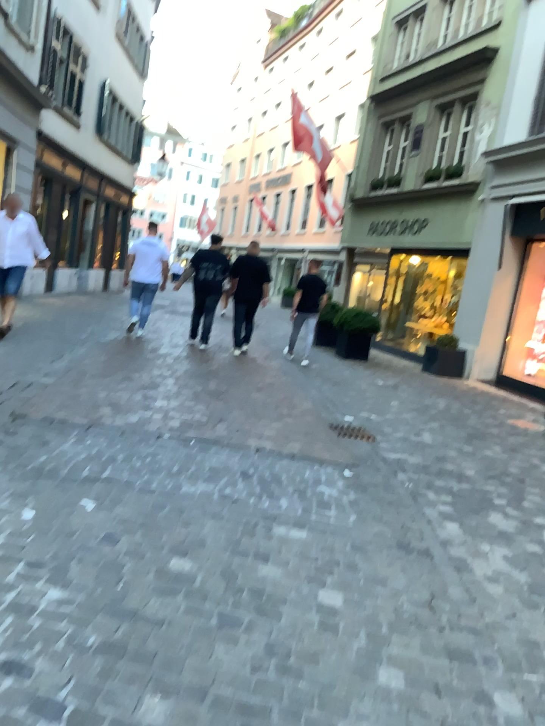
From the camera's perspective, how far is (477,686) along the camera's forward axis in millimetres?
2121

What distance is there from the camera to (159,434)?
455 centimetres

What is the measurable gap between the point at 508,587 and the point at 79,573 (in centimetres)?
203

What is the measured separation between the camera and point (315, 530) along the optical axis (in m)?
3.22

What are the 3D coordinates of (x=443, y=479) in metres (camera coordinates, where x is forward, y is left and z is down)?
(4.69, -1.33, 0.96)

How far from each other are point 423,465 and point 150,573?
3076 mm

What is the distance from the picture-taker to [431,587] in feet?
9.27

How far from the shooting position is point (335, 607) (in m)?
2.47

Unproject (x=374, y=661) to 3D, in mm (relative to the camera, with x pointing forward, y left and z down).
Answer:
(2154, -367, 1089)

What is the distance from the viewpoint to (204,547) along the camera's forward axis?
2766 millimetres

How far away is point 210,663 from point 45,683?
1.65ft

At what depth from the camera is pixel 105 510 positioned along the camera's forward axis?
2.99 m

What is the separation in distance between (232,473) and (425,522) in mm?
1237

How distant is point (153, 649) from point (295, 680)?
47 cm

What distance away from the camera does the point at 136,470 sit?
3.65 m

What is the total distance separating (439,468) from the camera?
498 cm

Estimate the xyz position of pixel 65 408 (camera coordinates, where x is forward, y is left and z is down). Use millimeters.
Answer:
(4824, 1643, 425)
